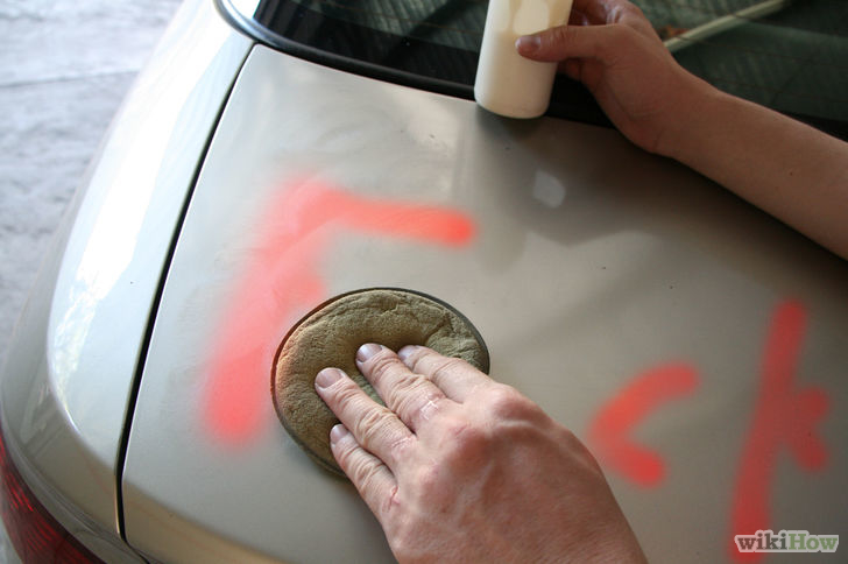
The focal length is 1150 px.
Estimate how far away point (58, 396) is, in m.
0.64
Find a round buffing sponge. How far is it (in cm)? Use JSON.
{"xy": [344, 343], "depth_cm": 67.2}
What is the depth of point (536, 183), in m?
0.78
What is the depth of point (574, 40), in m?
0.79
